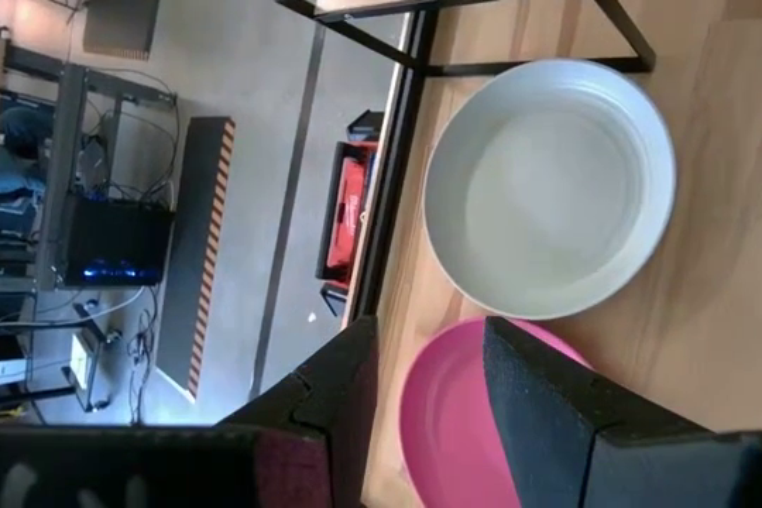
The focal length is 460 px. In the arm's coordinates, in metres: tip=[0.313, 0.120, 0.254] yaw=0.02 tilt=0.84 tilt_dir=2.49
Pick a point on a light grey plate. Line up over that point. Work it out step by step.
Light grey plate: at (548, 184)
Spot straight below the gripper: (671, 324)
Gap right in the image ≈ -0.076 m
Gap up in the image ≈ 0.111 m
Image right, in the arm's axes = (cos(yaw), sin(yaw)) = (cos(0.02), sin(0.02)) = (1.000, 0.020)
Image up, in the arm's axes = (-sin(yaw), cos(yaw)) = (-0.020, 1.000)
Move = gap right × image right + gap up × image up = -0.076 × (1.000, 0.020) + 0.111 × (-0.020, 1.000) = (-0.078, 0.109) m
Target = tip + move = (0.313, 0.120) + (-0.078, 0.109) = (0.235, 0.229) m
Distance to move = √((-0.078)² + 0.109²) = 0.134 m
Already lined up (within 0.02 m)? 0.134 ≥ 0.02, so no
